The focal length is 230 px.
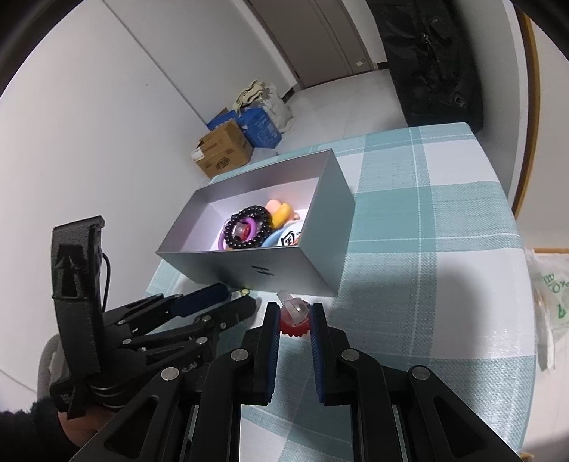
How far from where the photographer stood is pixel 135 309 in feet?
0.550

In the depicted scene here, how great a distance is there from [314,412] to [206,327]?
0.089 metres

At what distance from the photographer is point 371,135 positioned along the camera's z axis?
0.272 m

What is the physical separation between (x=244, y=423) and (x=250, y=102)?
1539 mm

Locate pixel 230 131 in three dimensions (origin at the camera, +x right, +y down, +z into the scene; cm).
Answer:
(-27.8, -50.8, 107.9)

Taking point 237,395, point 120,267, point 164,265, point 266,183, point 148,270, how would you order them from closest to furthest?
point 237,395 < point 266,183 < point 164,265 < point 120,267 < point 148,270

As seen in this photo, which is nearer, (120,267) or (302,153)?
(302,153)

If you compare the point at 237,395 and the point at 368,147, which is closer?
the point at 237,395

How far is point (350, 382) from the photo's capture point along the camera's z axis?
0.209ft

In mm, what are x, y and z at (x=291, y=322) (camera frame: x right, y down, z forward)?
(4, 50, 118)

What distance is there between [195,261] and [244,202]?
98 mm

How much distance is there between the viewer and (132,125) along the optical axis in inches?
35.17

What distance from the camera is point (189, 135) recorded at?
1195 millimetres

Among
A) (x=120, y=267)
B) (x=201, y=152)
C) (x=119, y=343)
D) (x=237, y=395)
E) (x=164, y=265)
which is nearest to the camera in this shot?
(x=237, y=395)

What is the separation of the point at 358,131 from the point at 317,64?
4.780 ft

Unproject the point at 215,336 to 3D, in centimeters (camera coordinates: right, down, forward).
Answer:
(-4.6, 6.7, 13.3)

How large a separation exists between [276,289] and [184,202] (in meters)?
1.152

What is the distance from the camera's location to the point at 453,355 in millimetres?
90

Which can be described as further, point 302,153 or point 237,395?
point 302,153

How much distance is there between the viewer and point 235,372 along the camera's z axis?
0.066 metres

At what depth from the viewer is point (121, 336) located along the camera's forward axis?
12.0 centimetres

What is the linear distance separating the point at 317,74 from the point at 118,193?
2188mm

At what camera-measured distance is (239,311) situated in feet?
0.545
